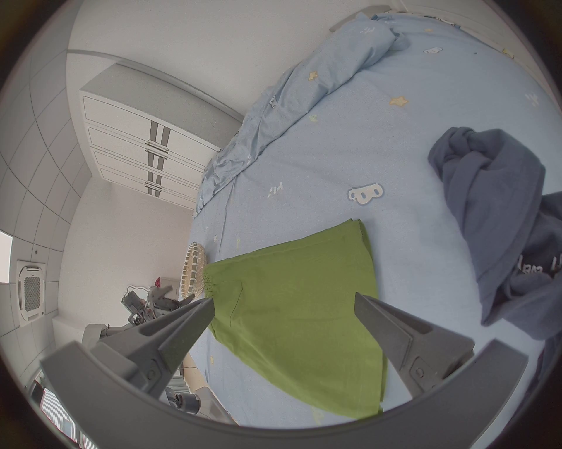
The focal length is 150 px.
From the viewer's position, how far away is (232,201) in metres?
0.59

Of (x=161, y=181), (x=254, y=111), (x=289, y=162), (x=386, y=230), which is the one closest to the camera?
(x=386, y=230)

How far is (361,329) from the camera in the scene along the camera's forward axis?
14.9 centimetres

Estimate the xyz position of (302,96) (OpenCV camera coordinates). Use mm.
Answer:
(65, -376, 361)

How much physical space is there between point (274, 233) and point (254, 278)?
0.11 m

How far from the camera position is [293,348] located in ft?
0.61

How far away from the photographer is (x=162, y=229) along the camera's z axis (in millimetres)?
2738

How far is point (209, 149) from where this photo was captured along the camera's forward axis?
1.18 meters

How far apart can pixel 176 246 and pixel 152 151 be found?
2.37m

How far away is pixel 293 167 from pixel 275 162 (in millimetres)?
94

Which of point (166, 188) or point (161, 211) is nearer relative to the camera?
point (166, 188)

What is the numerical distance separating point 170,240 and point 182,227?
388mm

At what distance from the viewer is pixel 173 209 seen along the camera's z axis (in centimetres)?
280.2

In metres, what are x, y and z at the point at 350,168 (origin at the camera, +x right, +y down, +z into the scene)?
(0.117, -0.094, 0.232)

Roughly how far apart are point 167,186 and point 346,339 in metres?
2.31

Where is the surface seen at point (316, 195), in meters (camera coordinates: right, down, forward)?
(0.066, -0.053, 0.273)

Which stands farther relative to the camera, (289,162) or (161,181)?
(161,181)

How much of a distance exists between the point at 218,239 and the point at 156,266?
10.310 ft

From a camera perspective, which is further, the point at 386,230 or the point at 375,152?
the point at 375,152

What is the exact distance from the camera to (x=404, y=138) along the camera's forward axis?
0.548 feet

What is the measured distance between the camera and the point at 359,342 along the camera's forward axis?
0.469 feet

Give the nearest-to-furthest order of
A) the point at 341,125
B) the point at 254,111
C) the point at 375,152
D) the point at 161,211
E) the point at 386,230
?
the point at 386,230 → the point at 375,152 → the point at 341,125 → the point at 254,111 → the point at 161,211

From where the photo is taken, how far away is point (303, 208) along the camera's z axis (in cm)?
28.9
